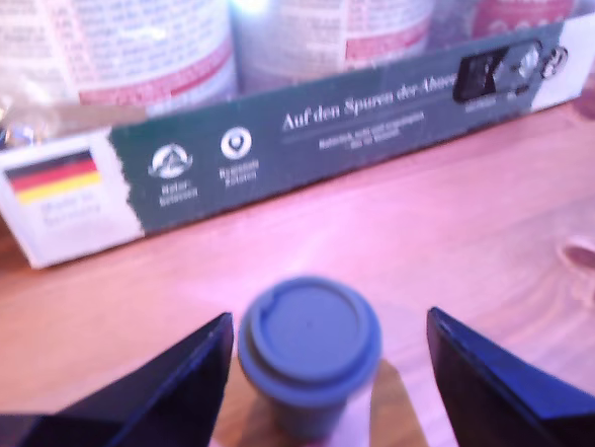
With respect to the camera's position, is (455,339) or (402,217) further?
(402,217)

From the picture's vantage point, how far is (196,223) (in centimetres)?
20.0

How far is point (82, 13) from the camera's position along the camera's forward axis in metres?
0.13

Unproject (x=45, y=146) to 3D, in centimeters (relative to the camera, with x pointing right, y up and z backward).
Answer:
(-8.1, 2.5, -14.9)

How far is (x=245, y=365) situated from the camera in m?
0.11

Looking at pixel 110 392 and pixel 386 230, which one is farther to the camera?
pixel 386 230

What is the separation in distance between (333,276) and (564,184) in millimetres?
127

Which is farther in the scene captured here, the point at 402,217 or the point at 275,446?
the point at 402,217

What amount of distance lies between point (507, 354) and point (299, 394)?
46mm

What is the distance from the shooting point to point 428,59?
0.20 meters

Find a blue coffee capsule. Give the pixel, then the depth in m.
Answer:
(309,346), 0.109 m

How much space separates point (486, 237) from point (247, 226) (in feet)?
0.33

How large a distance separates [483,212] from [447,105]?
0.06m

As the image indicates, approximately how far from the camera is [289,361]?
0.346 feet

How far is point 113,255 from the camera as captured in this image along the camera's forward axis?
0.613 feet

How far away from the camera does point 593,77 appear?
30.0 cm

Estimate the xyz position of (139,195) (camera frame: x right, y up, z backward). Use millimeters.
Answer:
(-60, 11, -176)

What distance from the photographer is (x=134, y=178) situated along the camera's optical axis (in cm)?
17.1
